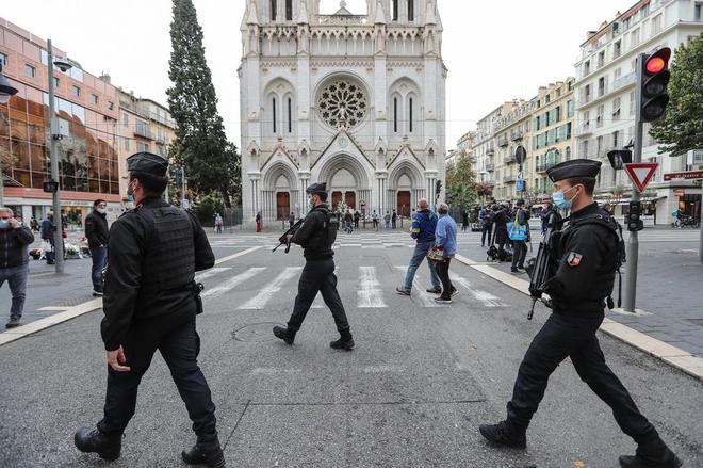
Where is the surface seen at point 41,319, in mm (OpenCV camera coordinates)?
(-4885, 1341, 6414)

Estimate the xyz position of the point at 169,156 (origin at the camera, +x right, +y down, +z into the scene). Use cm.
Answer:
(-1856, -795, 4166)

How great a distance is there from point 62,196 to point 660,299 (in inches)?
1785

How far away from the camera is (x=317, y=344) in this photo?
4984mm

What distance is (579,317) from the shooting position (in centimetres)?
256

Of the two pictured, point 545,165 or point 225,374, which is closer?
point 225,374

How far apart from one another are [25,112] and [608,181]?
180 feet

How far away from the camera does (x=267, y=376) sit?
13.2 ft

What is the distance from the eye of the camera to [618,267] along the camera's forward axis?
266 cm

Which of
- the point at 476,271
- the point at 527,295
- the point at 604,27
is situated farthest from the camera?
the point at 604,27

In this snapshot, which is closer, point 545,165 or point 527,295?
point 527,295

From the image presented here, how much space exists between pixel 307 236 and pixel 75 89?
47388mm

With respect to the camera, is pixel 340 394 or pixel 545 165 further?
pixel 545 165

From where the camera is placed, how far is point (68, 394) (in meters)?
3.67

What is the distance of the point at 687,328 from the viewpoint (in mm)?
5363

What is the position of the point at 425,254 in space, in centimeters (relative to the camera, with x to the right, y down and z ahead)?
(145, 40, 799)

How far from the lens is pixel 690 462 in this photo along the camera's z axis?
8.63 ft

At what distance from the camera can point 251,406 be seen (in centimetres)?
340

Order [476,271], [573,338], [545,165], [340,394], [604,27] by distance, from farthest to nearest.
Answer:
[545,165] → [604,27] → [476,271] → [340,394] → [573,338]

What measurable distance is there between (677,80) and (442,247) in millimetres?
9728

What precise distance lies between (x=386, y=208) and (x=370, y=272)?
1042 inches

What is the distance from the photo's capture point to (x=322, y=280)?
4766 millimetres

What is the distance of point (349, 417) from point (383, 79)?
37740 mm
